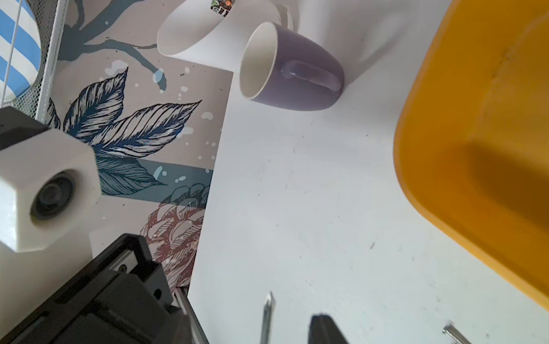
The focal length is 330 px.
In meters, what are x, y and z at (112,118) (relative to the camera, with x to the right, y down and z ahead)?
(-0.319, -0.099, 0.621)

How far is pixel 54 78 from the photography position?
554mm

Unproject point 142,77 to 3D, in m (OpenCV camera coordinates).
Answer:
(-0.265, -0.176, 0.628)

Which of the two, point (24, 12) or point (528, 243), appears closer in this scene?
point (528, 243)

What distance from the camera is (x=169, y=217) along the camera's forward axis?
727mm

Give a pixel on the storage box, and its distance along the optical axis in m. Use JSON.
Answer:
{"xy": [434, 167], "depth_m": 0.248}

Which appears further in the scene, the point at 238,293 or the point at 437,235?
the point at 238,293

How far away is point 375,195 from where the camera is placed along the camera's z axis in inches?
12.91

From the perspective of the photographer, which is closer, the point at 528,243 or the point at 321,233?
the point at 528,243

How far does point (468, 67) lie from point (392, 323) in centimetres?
19.8

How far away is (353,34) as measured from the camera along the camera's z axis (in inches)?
14.82

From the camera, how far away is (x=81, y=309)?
0.13m

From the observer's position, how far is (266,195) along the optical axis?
487mm

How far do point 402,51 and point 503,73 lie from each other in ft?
0.31

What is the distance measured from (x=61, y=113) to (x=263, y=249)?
437 mm

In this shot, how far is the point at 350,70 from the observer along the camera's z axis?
1.227ft

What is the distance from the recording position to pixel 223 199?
24.01 inches

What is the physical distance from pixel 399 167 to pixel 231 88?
0.48 metres
